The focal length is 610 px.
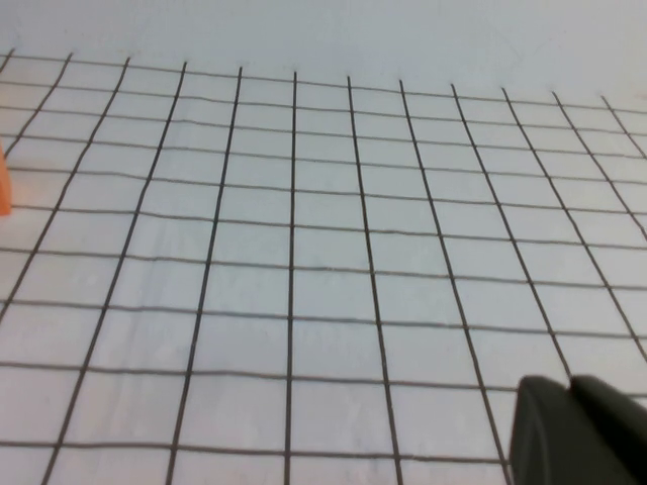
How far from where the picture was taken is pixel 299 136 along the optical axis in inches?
18.41

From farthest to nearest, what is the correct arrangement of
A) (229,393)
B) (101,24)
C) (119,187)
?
1. (101,24)
2. (119,187)
3. (229,393)

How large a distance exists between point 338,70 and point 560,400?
47.5 cm

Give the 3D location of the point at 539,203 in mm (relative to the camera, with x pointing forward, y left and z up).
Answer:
(438, -160, 33)

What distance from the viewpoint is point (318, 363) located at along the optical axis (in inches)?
12.34

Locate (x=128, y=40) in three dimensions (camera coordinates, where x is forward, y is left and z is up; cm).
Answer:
(51.6, 15.6, 17.5)

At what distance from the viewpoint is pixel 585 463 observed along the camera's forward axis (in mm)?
82

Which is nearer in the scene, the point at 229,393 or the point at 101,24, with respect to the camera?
the point at 229,393

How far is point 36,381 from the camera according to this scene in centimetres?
28.9

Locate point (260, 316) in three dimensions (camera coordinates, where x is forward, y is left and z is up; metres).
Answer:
(0.332, 0.030, -0.037)

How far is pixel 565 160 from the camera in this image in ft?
1.58

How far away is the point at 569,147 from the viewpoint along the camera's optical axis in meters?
0.50

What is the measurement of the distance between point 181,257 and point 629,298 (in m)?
0.27

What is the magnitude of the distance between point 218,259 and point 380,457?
149 millimetres

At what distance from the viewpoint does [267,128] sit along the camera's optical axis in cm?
47.1

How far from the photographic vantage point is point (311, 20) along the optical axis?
1.671ft

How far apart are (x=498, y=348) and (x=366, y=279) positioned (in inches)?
3.28

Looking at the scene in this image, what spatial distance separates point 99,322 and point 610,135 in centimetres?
43.0

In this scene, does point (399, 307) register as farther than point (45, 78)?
No

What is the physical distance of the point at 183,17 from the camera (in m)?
0.51

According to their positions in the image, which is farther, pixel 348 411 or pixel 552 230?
pixel 552 230

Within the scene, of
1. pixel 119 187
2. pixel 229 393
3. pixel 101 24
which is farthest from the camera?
pixel 101 24

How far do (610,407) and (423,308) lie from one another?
25.3 centimetres
